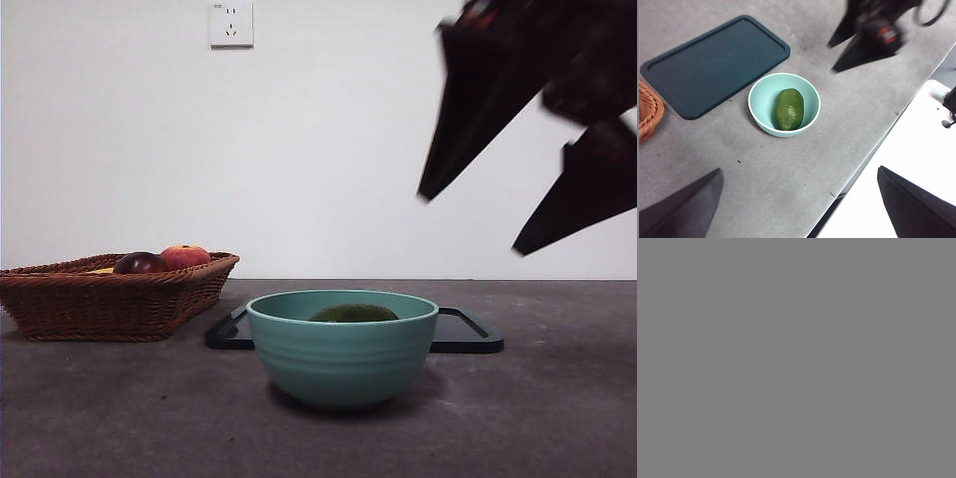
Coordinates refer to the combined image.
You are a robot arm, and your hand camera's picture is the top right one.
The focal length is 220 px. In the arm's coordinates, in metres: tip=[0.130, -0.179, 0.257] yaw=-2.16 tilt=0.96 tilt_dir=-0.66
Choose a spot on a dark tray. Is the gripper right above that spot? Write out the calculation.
Dark tray: at (713, 65)
Spot straight below the gripper: (785, 236)
Offset right in the image ≈ -0.157 m
Offset up in the image ≈ 0.307 m
Image right, in the arm's axes = (cos(yaw), sin(yaw)) = (cos(-2.16), sin(-2.16)) = (-0.556, -0.831)
Image up, in the arm's axes = (-sin(yaw), cos(yaw)) = (0.831, -0.556)
Move = offset right * image right + offset up * image up = -0.157 * (-0.556, -0.831) + 0.307 * (0.831, -0.556) = (0.342, -0.040) m
New position = tip + move = (0.130, -0.179) + (0.342, -0.040) = (0.472, -0.219) m
Length of the move = sqrt(0.342^2 + (-0.040)^2) = 0.344 m
Lined up (within 0.02 m)? 0.344 >= 0.02, so no
